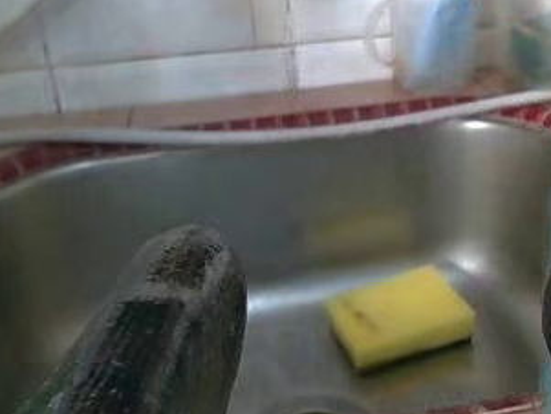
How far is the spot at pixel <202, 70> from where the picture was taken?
Around 60.4 cm.
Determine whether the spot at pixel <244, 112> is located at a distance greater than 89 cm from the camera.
No.
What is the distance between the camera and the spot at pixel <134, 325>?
Its depth is about 7.3 cm.
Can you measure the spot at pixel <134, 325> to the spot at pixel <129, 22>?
It's about 54.2 cm.
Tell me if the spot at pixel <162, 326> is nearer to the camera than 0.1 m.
Yes.
